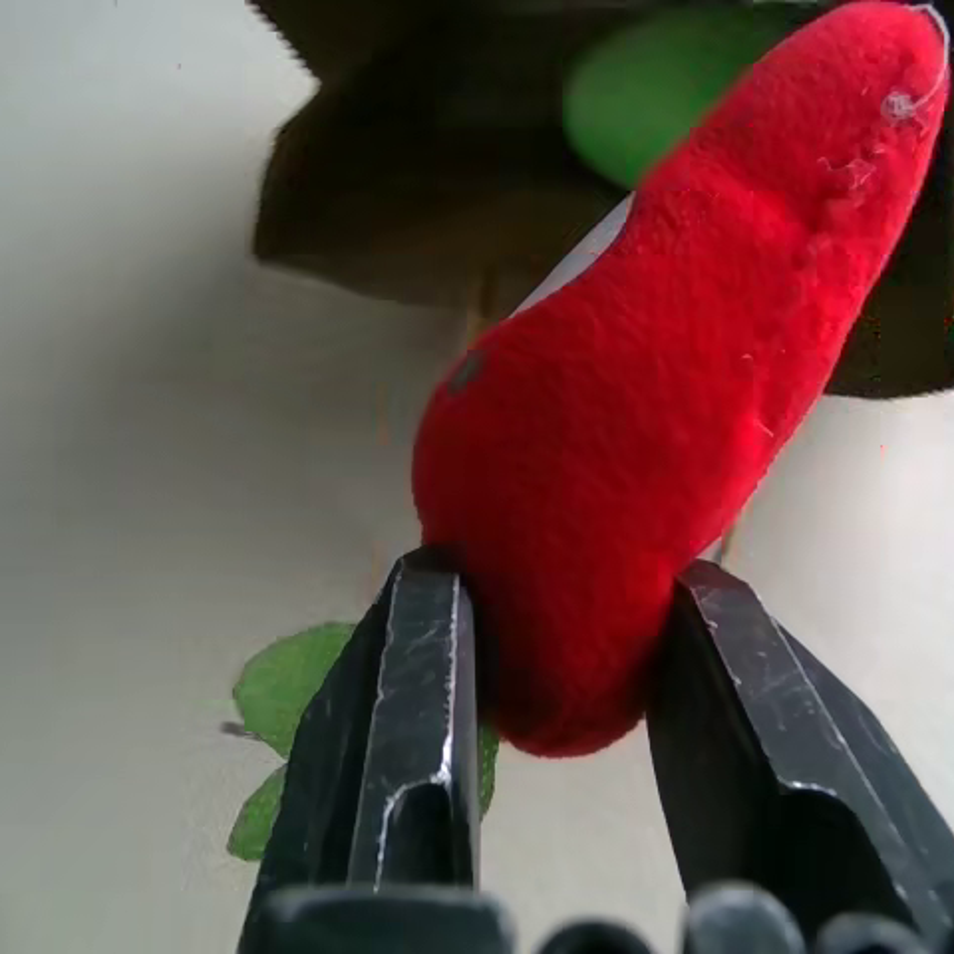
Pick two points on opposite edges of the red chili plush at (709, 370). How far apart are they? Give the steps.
True size ≈ 3.0 cm
Opposite edges: (563, 288), (799, 420)
Size in the image = √((799 - 563)² + (420 - 288)²) = 270 px
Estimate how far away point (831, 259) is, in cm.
8.6
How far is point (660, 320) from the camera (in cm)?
8.1
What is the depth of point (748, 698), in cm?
6.5
